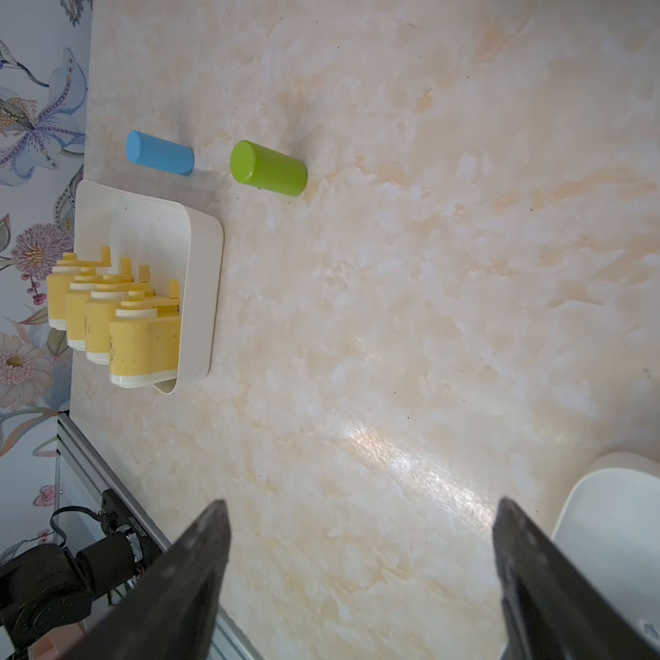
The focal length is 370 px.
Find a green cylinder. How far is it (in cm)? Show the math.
Pixel: (260, 168)
Edge pixels: (230, 157), (306, 182)
Span in the image = sqrt((306 - 230)^2 + (182 - 157)^2) = 80 px
Actual span ≈ 6.1 cm
Distance = focal length * actual span / span in the image = 370 * 6.1 / 80 = 28.2 cm
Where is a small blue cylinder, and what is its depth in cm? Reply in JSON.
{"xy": [150, 152], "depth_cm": 36.8}
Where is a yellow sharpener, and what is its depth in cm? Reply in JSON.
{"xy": [147, 324], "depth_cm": 34.9}
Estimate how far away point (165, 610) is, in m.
0.065
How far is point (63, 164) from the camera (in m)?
0.579
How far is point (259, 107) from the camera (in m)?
0.344
